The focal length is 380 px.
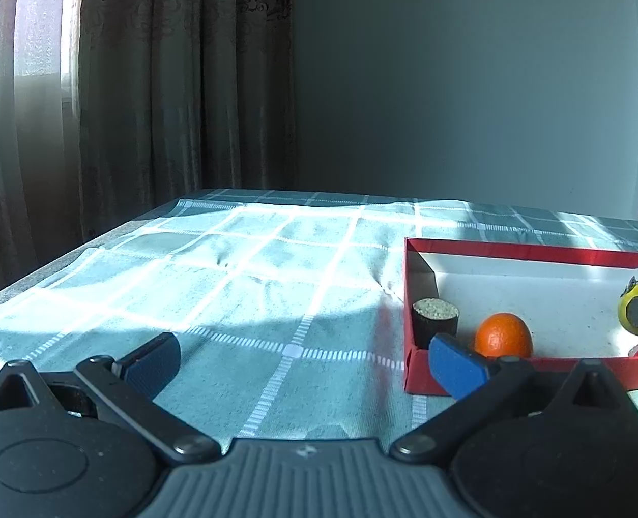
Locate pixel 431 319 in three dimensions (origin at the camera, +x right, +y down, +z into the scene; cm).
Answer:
(7.3, 3.9, 23.5)

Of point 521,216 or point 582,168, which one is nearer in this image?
point 521,216

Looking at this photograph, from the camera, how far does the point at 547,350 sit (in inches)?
9.60

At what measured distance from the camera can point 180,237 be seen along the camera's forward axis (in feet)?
1.538

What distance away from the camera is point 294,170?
4.561ft

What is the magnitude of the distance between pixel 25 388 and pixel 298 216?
1.590 feet

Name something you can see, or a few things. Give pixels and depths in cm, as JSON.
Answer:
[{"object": "tray", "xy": [520, 252], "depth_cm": 35.7}, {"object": "teal checked cloth", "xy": [265, 278], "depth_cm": 36.1}]

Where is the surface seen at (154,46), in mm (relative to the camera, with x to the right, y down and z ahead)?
(-390, -505, 740)

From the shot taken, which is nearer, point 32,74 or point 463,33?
point 32,74

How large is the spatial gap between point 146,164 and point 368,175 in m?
0.748

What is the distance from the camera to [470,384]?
105mm

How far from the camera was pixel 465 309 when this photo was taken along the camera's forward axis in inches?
12.06

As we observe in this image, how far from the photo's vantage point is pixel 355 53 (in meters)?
1.156

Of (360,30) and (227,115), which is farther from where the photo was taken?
(360,30)

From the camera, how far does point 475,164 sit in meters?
1.118

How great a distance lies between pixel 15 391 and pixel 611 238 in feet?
2.274

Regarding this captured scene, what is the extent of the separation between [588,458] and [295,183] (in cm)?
140.9

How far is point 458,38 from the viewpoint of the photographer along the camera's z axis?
997 millimetres
